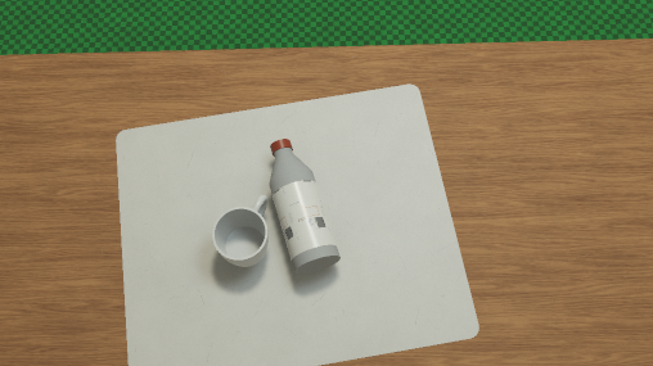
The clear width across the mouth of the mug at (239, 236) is 3 in.
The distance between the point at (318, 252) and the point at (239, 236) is 5 in.
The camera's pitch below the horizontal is 69 deg.
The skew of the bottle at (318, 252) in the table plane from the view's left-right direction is 73 deg.
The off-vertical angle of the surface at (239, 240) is 90 deg.
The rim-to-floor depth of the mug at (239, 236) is 2 in.
